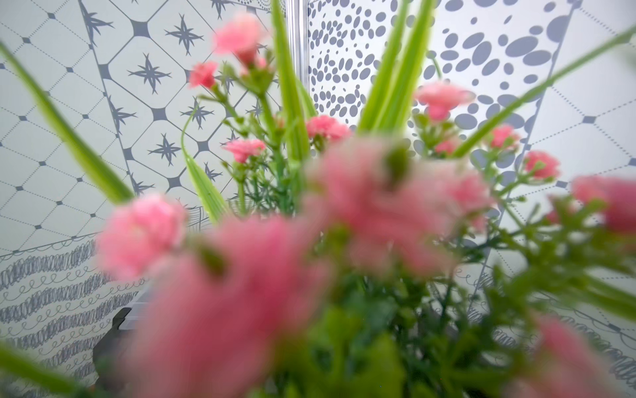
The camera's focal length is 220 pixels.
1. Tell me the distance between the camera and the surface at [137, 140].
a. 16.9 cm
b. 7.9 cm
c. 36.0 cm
c.
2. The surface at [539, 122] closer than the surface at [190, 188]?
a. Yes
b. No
a.
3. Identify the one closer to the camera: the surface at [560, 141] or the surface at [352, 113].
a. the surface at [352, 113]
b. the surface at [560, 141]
b.
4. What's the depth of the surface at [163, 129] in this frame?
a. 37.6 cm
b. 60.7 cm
a.
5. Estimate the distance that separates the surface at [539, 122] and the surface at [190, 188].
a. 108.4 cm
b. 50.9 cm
b.
